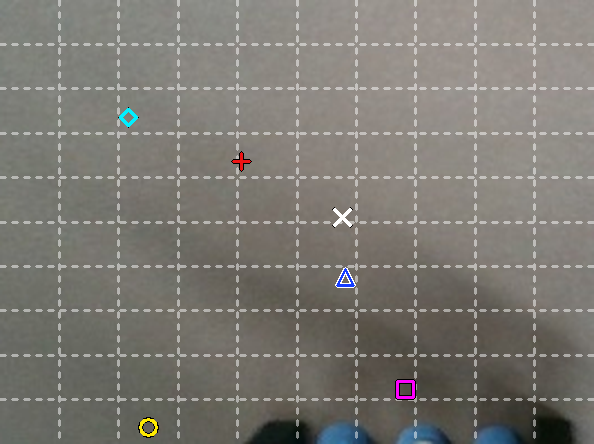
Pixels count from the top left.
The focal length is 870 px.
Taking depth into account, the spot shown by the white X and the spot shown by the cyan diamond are 0.04 m apart.
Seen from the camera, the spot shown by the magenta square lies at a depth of 0.15 m.
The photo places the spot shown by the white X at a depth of 0.15 m.
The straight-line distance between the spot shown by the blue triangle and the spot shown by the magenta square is 0.02 m.
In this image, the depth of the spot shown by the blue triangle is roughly 0.15 m.
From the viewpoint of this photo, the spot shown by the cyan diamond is 0.15 m away.
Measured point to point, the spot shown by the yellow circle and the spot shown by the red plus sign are 0.05 m apart.
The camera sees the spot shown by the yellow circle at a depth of 0.16 m.
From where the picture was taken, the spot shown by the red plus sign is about 0.15 m away.
